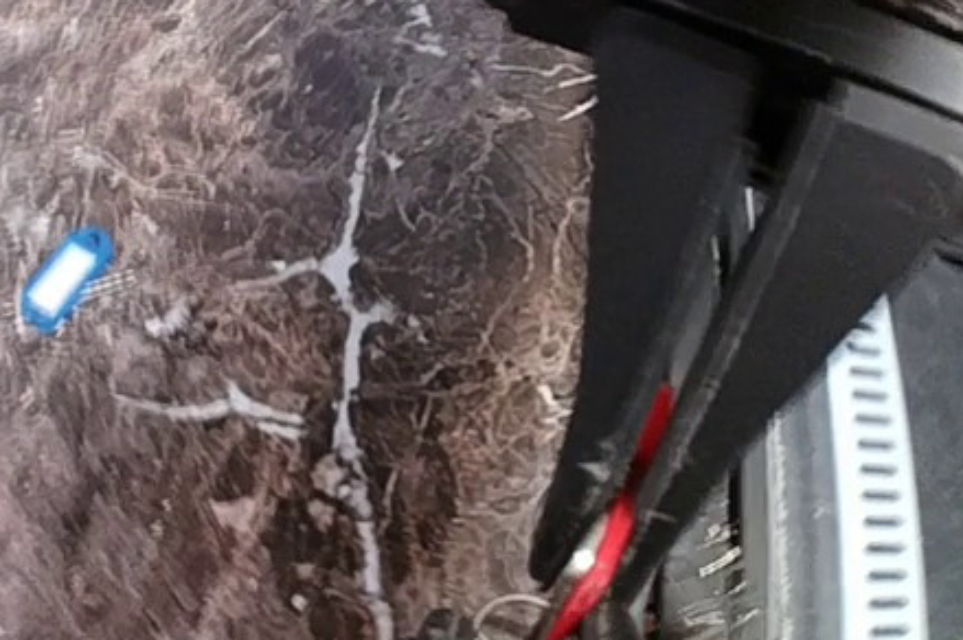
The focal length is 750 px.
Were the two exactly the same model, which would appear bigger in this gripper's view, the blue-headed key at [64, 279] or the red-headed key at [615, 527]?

The red-headed key

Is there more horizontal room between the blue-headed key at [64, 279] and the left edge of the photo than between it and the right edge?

No

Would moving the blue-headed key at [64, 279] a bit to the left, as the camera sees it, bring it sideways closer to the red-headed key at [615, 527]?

No

